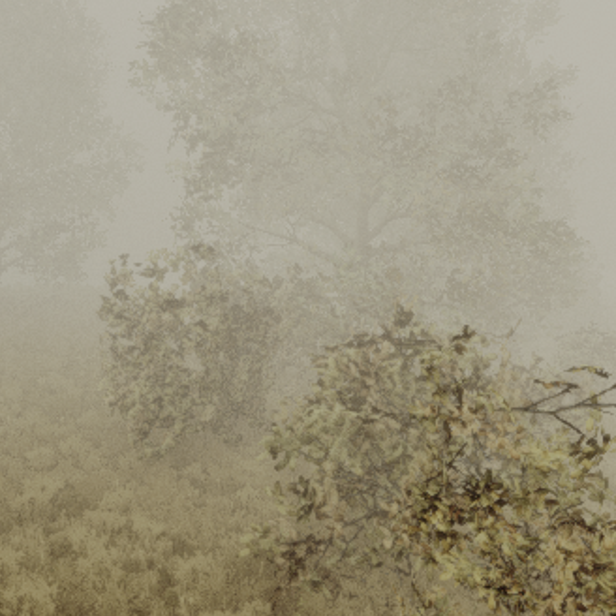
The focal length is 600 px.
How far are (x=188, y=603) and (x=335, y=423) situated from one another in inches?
111

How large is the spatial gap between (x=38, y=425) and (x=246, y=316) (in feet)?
16.3

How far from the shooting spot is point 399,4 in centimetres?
2057

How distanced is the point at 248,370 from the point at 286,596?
5.52 meters

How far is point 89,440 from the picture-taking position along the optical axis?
39.9 ft

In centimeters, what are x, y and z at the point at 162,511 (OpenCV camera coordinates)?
(-231, 314, 921)

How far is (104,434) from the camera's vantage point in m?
12.4

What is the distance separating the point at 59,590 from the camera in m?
6.66

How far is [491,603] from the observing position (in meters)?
3.84

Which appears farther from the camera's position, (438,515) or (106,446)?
(106,446)

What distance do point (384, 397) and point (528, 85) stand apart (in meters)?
17.0

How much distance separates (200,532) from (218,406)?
3.46 metres

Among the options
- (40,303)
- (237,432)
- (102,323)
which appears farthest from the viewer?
(40,303)

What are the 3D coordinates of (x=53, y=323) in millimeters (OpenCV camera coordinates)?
(-11103, 696, 24641)

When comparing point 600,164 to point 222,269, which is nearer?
point 222,269

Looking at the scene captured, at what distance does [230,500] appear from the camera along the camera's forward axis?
1030 centimetres

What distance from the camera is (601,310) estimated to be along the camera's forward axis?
3285cm

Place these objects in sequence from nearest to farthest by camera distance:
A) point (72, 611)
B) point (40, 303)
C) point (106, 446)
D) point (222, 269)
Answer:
point (72, 611), point (106, 446), point (222, 269), point (40, 303)

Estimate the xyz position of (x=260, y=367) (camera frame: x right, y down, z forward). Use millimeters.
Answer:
(-1063, 1180, 12254)

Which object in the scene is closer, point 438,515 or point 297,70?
point 438,515

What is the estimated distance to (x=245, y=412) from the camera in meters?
12.1

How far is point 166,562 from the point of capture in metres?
8.09

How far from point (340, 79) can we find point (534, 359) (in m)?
9.13
